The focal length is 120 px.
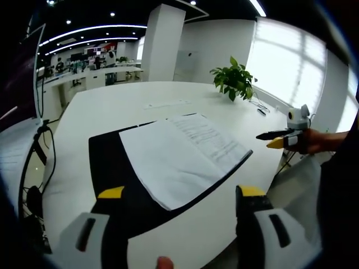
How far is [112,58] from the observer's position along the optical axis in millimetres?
3030

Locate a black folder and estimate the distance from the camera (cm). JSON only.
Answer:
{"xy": [135, 196], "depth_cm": 20.5}

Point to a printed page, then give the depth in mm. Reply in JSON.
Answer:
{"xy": [210, 137], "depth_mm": 406}

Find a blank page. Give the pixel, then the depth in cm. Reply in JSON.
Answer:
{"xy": [169, 163], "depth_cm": 29.2}

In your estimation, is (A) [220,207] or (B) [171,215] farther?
(A) [220,207]

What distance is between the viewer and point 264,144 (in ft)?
1.49

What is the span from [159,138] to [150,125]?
7.9cm

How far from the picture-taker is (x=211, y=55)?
2.46 meters

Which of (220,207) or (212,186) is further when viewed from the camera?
(212,186)

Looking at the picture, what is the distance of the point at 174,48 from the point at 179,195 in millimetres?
3244

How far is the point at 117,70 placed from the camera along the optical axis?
1928 millimetres

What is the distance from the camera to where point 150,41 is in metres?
2.13

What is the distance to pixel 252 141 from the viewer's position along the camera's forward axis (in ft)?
1.49

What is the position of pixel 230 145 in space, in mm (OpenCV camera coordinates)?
(170, 38, 382)

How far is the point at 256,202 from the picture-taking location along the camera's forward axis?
0.215ft

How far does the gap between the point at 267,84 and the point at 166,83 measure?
2109 mm

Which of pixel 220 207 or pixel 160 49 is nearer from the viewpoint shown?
pixel 220 207

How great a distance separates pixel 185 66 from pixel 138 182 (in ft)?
11.91

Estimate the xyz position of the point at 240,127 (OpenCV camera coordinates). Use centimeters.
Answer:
(30.1, -3.5, 54.5)

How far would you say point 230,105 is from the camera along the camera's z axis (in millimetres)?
809
